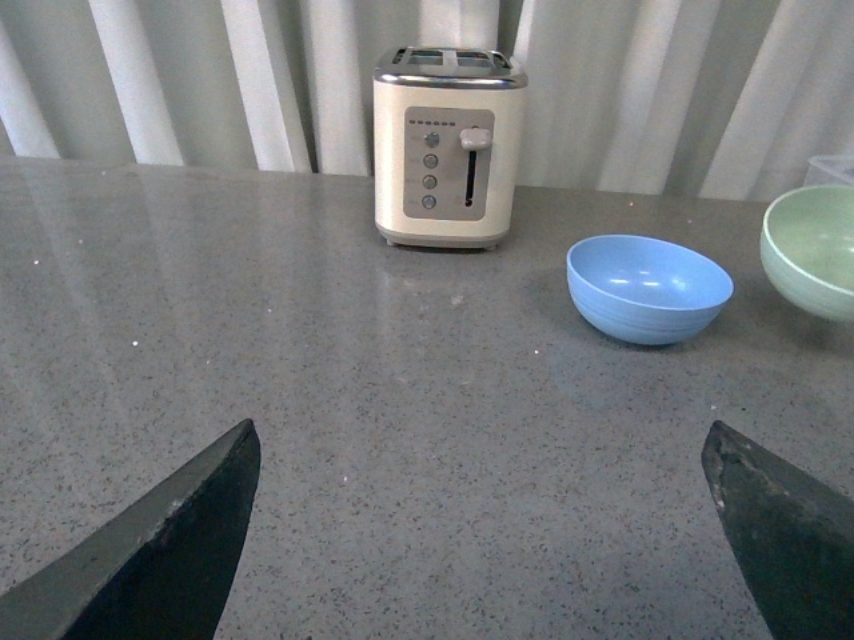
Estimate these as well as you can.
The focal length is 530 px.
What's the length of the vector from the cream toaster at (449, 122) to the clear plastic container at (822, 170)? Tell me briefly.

Close to 522 mm.

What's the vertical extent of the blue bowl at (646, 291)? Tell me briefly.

It's 54 mm tall.

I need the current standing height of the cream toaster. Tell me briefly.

It stands 186 mm high.

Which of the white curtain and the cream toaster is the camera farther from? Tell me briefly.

The farther one is the white curtain.

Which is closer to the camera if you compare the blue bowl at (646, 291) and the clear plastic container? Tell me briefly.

The blue bowl is nearer the lens.

